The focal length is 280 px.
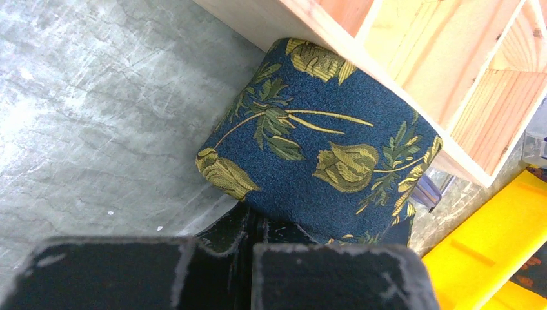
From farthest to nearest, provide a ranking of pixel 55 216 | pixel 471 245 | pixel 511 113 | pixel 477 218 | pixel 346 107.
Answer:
pixel 477 218 → pixel 471 245 → pixel 511 113 → pixel 55 216 → pixel 346 107

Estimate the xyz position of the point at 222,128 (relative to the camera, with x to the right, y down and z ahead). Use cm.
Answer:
(-1.8, -1.0, 9.9)

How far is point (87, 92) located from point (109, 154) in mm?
25

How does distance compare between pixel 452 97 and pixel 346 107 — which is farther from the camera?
pixel 452 97

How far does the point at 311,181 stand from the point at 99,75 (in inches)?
3.39

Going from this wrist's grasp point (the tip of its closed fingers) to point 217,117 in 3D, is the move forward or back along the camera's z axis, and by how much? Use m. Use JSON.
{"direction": "back", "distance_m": 0.021}

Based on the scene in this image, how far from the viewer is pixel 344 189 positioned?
3.74 inches

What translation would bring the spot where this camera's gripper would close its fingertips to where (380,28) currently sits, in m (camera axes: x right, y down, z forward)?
(0.067, -0.090, 0.007)

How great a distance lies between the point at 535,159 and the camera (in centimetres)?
31.2

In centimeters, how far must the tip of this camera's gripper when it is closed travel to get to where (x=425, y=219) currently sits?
19.3

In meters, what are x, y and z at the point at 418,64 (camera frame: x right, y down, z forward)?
(0.081, -0.051, 0.152)

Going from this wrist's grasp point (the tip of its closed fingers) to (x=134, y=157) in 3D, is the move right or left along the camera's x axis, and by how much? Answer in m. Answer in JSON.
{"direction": "left", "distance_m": 0.052}

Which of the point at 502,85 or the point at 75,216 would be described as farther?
the point at 502,85

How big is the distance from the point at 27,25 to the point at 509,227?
0.39 m

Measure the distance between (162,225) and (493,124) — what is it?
20.9 centimetres

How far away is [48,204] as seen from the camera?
0.11 metres

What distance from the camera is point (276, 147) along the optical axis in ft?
0.30

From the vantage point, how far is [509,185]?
0.33 m

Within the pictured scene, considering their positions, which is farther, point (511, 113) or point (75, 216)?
point (511, 113)

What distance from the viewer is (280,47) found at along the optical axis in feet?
0.31

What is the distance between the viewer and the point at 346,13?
0.09m

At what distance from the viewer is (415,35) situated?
0.522ft

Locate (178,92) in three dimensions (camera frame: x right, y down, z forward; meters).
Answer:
(-0.040, -0.027, 0.117)

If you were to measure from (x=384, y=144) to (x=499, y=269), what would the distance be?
0.24 meters

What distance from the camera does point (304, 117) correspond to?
0.09 metres

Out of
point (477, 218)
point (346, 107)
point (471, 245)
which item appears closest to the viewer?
point (346, 107)

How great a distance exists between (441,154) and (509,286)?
0.45m
